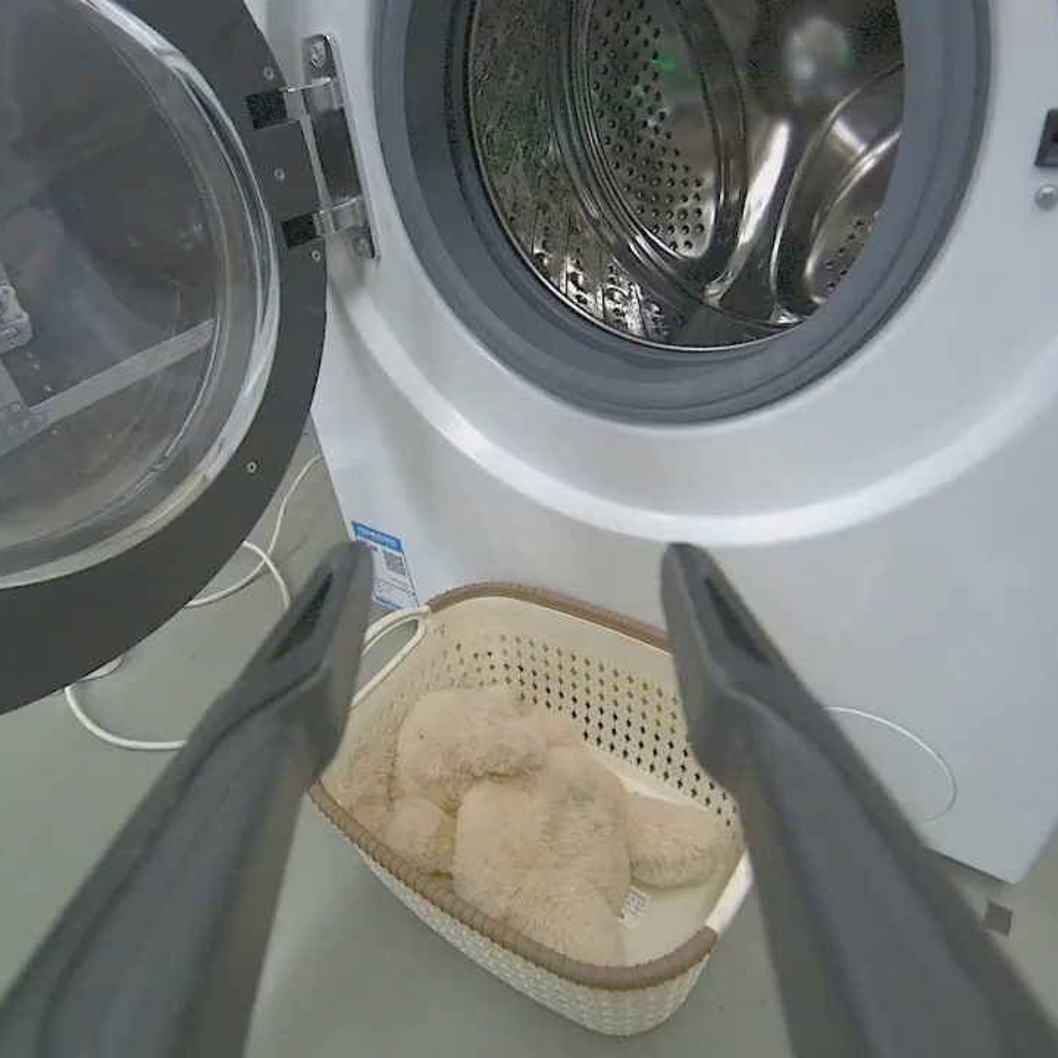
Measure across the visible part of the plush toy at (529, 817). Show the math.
True size ~ 19.7 cm
Edges: (399, 729), (629, 885)
Size in pixels = sqrt((629 - 399)**2 + (885 - 729)**2) = 278 px
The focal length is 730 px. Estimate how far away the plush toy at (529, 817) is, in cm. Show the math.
Depth = focal length * true size / size in pixels = 730 * 19.7 / 278 = 51.7 cm
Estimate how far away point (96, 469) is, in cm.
45.9
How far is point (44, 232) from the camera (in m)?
0.399
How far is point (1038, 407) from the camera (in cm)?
31.3
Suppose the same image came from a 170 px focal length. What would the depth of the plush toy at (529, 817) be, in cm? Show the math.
Depth = focal length * true size / size in pixels = 170 * 19.7 / 278 = 12.0 cm
